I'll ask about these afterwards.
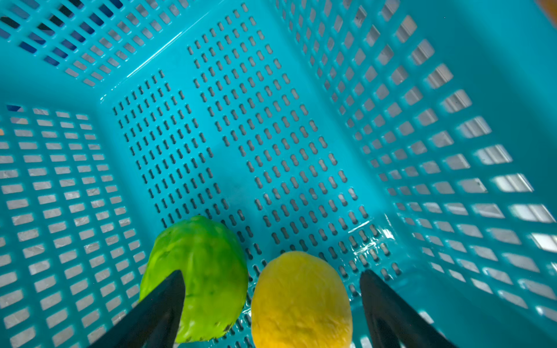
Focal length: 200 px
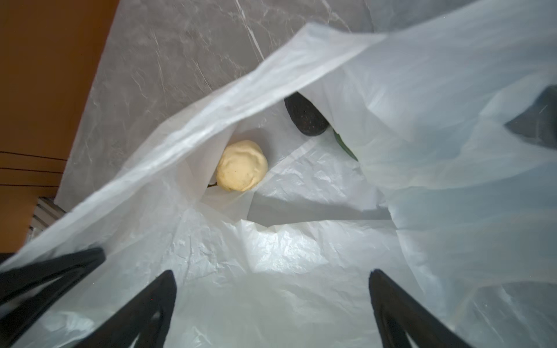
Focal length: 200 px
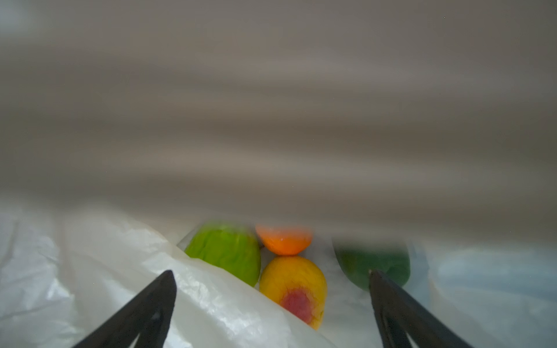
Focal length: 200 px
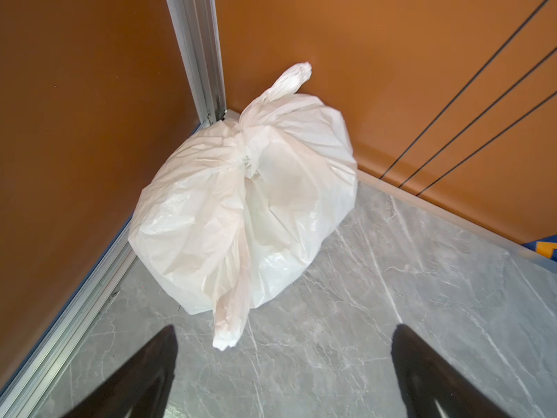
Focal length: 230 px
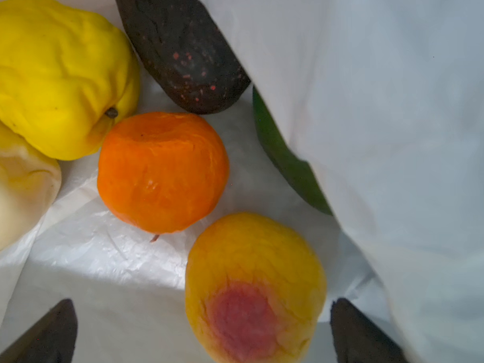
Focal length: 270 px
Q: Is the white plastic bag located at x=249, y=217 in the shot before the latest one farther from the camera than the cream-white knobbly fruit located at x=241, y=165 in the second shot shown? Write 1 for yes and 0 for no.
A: 0
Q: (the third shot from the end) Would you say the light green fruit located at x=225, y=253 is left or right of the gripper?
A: left
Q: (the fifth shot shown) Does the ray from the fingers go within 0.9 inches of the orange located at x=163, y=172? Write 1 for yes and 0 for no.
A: 0
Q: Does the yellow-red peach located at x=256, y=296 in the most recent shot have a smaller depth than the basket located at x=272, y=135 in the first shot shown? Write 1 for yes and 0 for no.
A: 1
